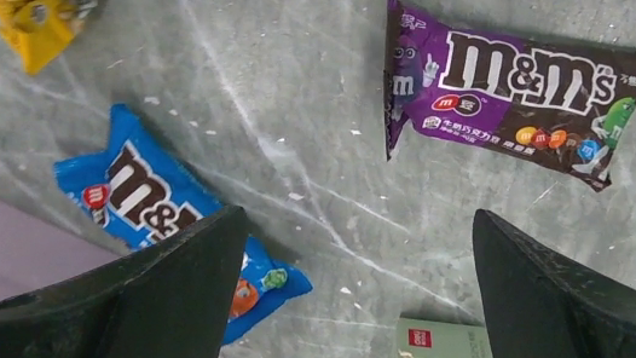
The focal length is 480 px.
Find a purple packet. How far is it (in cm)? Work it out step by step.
Position in the image: (545, 104)
Edges: (384, 77), (623, 128)
Size in the image = √((623 - 384)² + (128 - 77)²) = 244 px
Real size ≈ 10.2 cm
Distance = focal length · real size / size in the image = 480 · 10.2 / 244 = 20.1 cm
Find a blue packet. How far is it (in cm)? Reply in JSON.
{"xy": [138, 192], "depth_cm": 21.7}
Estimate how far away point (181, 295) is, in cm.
10.2
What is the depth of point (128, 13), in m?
0.205
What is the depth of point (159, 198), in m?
0.219
